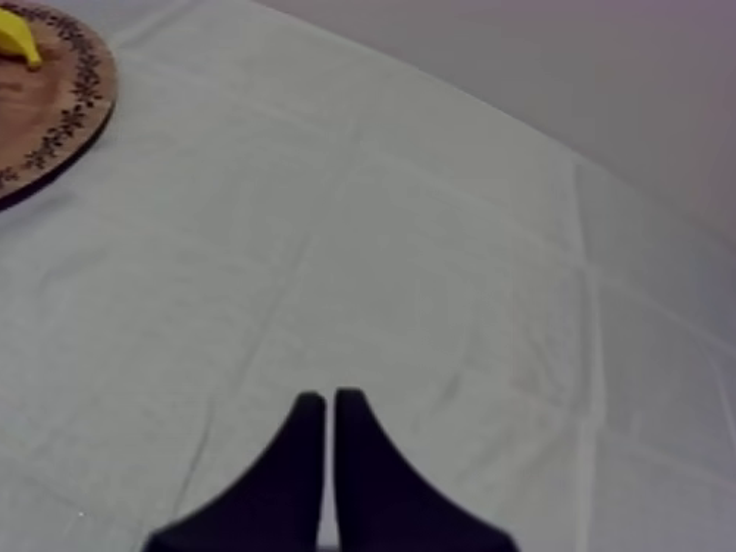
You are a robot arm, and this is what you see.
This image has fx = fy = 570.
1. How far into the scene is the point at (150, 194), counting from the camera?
approx. 36.8cm
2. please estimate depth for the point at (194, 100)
approx. 45.4cm
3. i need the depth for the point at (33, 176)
approx. 33.8cm
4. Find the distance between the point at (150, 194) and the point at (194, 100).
approx. 12.7cm
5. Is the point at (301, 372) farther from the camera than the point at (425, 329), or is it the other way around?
the point at (425, 329)
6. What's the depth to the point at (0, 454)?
approx. 22.5cm
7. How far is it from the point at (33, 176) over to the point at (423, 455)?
approx. 30.9cm
